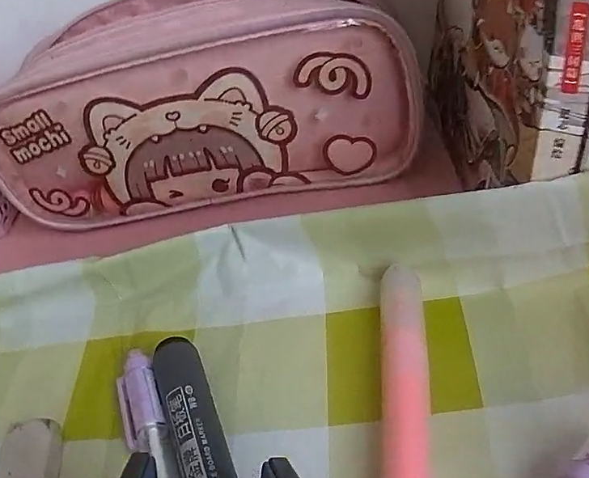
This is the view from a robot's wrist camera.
Input: The eraser at x=31, y=473 vs the pink pencil case at x=201, y=125: is the first one farther from the camera? True or false?
Output: False
Input: Which is nearer to the camera, would you say: the black marker at x=201, y=441 or the point at x=189, y=287?
Output: black marker at x=201, y=441
Input: The purple pen at x=148, y=425 is how far from the camera? Answer in cm. Digits only.
Output: 20.3
Input: How far back from the lens is the pink highlighter at x=403, y=400? Answer in cm. Digits only.
Output: 19.1
Input: What's the camera's distance to the point at x=451, y=317? Answer in cm. Digits only.
Output: 22.6
Input: Find the distance between the black marker at x=201, y=441 and the pink pencil case at x=201, y=125. Answer in cm. Digits only.
Output: 14.6
Input: Range to the point at x=311, y=40? Answer in cm. Digits only.
Output: 25.2
